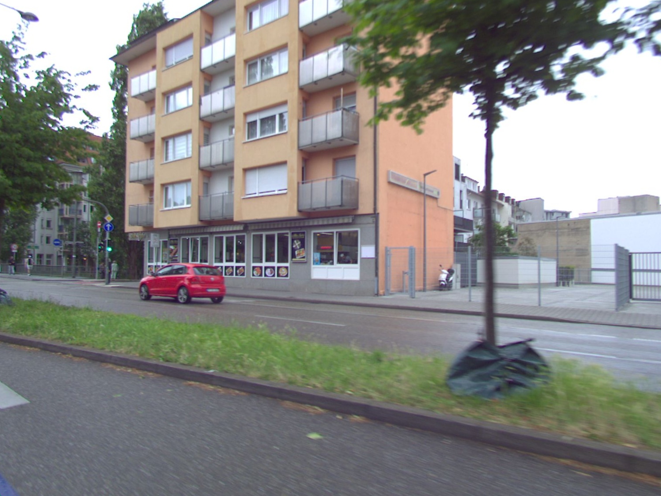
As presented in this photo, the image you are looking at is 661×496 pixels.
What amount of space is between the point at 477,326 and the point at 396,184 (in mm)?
10742

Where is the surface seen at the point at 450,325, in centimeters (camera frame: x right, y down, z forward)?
(311, 194, 1139)

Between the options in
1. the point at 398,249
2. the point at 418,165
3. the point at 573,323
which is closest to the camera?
the point at 573,323

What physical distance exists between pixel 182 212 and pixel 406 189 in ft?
44.3

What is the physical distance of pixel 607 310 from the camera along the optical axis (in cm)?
1452

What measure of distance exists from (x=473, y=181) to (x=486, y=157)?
61.6 meters

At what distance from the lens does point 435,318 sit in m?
13.0

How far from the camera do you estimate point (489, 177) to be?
4.28m

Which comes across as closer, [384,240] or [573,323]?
[573,323]

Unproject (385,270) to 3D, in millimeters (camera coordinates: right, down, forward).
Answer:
(2464, 991, 19422)

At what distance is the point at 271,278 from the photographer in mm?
23247

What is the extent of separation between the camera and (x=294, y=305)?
17658mm

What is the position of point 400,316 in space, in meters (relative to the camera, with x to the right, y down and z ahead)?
(2.15, 2.03, 13.51)

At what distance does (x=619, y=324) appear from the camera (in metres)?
12.0

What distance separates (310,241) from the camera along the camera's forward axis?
21.7 meters

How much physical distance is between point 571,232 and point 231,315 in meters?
61.5

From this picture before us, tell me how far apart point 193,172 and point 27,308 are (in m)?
15.9

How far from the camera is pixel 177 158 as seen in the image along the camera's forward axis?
27.6 meters

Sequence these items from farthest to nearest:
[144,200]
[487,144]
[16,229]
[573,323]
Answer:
[16,229] > [144,200] > [573,323] > [487,144]

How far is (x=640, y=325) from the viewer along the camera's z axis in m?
11.8

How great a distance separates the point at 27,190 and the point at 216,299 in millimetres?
6141

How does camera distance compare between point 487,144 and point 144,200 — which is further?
point 144,200

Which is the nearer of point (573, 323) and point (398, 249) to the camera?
point (573, 323)
